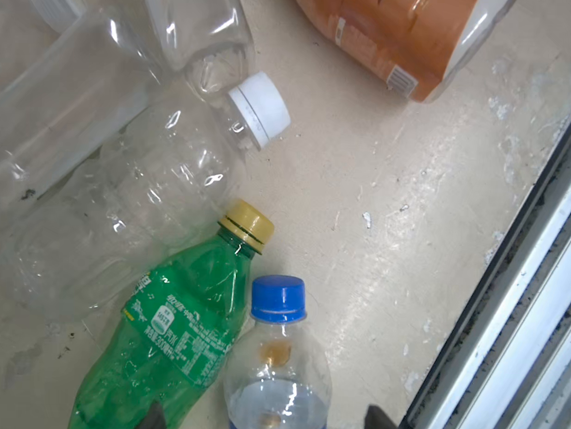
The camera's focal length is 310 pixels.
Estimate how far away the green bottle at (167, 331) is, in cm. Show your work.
Actual size: about 6.6 cm
Edges: (123, 307), (222, 362)
Apparent size = sqrt((222 - 123)^2 + (362 - 307)^2) = 113 px
Depth = focal length * actual size / apparent size = 310 * 6.6 / 113 = 18.1 cm
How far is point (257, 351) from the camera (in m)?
0.17
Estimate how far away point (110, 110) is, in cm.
15.8
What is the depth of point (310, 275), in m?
0.20
